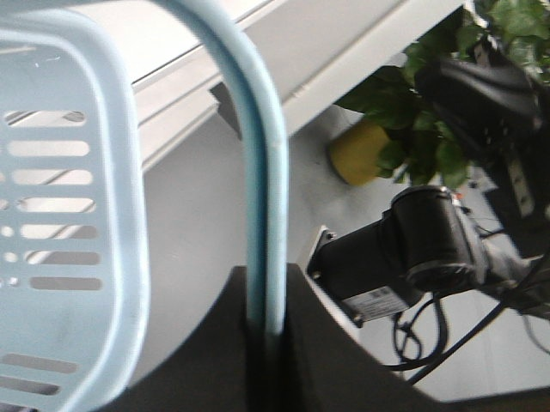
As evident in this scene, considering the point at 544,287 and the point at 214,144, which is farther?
the point at 214,144

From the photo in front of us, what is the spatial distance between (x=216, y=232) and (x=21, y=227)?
110.5 centimetres

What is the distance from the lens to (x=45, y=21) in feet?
0.621

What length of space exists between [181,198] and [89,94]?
1167 mm

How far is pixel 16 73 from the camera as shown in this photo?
0.220 metres

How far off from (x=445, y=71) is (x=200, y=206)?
46.45 inches

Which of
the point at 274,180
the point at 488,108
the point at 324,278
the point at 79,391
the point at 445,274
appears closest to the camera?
the point at 274,180

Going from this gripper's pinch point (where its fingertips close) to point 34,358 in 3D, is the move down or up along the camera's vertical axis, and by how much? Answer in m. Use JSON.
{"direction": "down", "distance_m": 0.069}

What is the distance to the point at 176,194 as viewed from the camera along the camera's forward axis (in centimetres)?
137.5

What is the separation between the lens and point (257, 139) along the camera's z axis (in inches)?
3.35

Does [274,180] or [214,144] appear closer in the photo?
[274,180]

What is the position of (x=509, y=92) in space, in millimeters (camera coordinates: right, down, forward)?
(152, -59, 266)

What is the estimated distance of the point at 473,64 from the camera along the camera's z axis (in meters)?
0.267

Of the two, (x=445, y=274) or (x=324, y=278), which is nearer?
(x=445, y=274)

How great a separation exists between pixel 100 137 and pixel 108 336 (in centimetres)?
11.4

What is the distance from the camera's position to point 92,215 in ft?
0.807

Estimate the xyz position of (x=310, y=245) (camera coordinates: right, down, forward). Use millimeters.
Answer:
(51, 68, 482)

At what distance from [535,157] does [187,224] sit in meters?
1.165

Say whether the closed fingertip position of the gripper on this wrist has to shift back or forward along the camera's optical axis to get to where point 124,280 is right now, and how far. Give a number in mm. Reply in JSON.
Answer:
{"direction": "forward", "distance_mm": 132}

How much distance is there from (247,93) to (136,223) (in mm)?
187

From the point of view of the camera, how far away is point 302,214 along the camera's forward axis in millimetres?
1648

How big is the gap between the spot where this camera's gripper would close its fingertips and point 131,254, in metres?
0.155

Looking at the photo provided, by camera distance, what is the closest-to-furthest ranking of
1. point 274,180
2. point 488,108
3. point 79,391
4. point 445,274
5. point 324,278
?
point 274,180, point 79,391, point 488,108, point 445,274, point 324,278

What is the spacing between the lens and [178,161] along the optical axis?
1.435 meters

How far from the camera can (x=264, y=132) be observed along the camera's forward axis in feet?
0.277

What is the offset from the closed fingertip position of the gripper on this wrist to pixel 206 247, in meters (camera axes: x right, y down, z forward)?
(-0.187, 0.163, 1.217)

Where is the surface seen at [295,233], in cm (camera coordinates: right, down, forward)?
(11.0, 17.1, 156.1)
